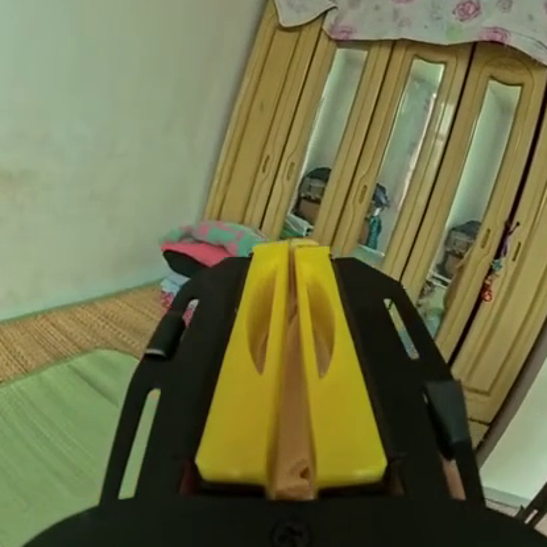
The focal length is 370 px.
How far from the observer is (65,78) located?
1011 millimetres

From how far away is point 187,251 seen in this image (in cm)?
152.6

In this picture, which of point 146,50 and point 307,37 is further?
point 307,37

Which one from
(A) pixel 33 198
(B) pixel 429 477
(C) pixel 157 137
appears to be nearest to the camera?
(B) pixel 429 477

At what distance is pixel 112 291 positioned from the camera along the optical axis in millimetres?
1590

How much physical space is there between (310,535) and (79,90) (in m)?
1.392

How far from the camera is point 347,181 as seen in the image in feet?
6.023

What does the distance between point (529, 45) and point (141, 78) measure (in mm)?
1729

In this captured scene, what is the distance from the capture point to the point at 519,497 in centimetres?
177.2

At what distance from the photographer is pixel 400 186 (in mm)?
1786

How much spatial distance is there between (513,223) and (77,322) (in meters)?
1.974

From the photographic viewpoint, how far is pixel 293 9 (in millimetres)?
1694

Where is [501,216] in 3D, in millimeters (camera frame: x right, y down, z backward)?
(1109, -270, -1592)

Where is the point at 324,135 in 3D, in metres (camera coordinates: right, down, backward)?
(0.266, -0.723, -1.850)

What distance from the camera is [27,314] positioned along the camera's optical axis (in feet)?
3.932

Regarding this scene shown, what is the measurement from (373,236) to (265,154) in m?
0.717

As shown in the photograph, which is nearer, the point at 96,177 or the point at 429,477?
the point at 429,477

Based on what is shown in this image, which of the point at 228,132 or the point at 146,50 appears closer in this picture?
the point at 146,50

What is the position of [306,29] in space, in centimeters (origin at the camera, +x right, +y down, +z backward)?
(16.4, -128.6, -170.8)

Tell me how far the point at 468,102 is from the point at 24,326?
2.128m

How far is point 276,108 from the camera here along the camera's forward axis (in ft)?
6.068

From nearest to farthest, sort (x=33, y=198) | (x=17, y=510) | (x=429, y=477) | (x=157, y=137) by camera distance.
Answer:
(x=429, y=477) → (x=17, y=510) → (x=33, y=198) → (x=157, y=137)

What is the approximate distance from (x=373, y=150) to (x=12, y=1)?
1.634 meters
